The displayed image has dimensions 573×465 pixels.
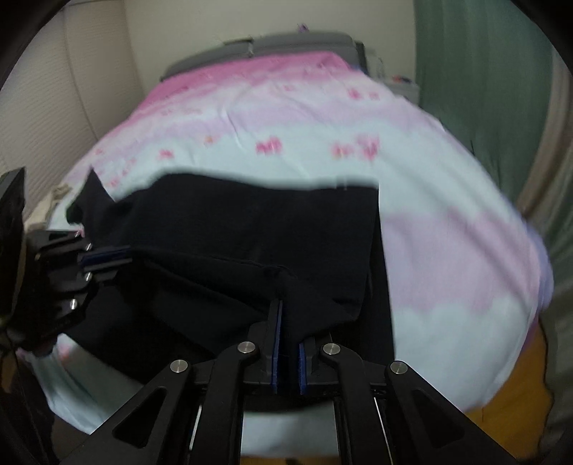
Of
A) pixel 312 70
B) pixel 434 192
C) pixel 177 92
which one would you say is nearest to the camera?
pixel 434 192

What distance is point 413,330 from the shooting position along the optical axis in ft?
0.646

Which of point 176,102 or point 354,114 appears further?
point 176,102

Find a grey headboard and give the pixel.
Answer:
[297, 43]

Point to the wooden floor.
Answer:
[519, 393]

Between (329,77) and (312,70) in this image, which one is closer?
(329,77)

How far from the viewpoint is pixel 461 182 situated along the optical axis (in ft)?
0.827

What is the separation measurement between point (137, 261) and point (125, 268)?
0.045 feet

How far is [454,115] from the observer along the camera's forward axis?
40.88 inches

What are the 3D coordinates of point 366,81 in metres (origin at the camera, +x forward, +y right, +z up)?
(0.612, 0.296, 0.626)

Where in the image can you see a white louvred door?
(39,118)

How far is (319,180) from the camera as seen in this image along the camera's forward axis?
312mm

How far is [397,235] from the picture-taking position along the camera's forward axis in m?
0.254

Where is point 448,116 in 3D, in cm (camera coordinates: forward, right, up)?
(111.3, 123.0, 100.6)

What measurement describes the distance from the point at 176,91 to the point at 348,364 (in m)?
1.757

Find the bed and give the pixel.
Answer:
[447, 250]

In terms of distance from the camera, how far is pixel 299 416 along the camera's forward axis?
0.172 meters

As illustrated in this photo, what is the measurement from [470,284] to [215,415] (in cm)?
28.6

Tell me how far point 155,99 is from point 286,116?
56.52 inches

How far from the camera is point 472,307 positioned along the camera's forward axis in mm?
185

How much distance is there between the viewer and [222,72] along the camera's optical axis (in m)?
1.117
